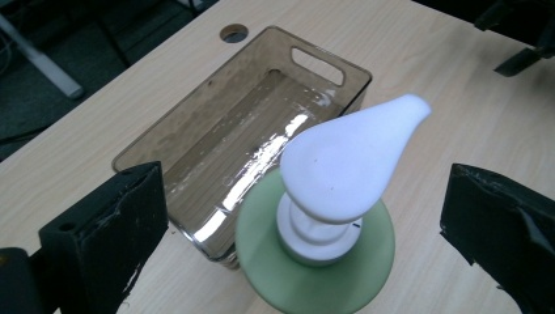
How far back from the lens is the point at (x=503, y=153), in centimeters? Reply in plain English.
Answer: The distance from the camera to the point at (x=503, y=153) is 35.3 cm.
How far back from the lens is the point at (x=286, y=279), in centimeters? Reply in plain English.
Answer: The distance from the camera to the point at (x=286, y=279) is 13.2 cm.
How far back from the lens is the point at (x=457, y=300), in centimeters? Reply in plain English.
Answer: The distance from the camera to the point at (x=457, y=300) is 28.1 cm.
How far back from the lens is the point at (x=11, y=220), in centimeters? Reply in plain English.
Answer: The distance from the camera to the point at (x=11, y=220) is 34.3 cm.
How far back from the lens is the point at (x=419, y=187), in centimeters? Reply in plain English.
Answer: The distance from the camera to the point at (x=419, y=187) is 33.7 cm.
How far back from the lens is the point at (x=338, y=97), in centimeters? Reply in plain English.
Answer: The distance from the camera to the point at (x=338, y=97) is 38.6 cm.
